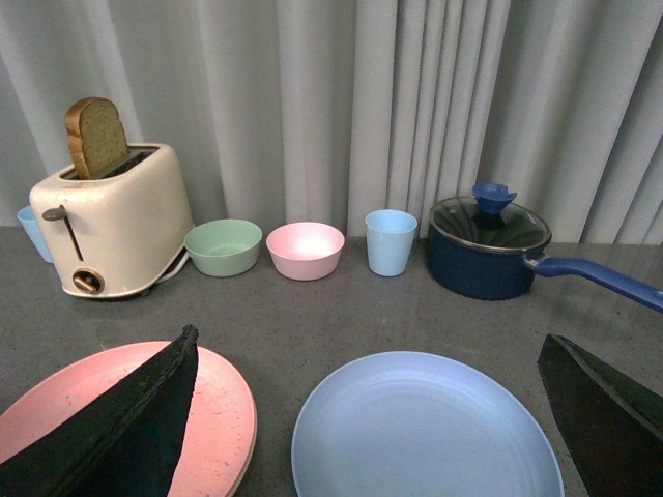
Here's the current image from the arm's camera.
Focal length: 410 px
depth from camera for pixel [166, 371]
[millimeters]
About 82 mm from the camera.
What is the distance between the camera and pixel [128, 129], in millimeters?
647 mm, roughly.
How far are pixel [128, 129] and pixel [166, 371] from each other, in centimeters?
~67.1 cm
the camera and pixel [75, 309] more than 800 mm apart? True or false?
False.
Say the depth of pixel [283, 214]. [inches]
It's 29.6 in away.
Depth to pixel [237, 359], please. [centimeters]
Estimated at 47.4 cm.
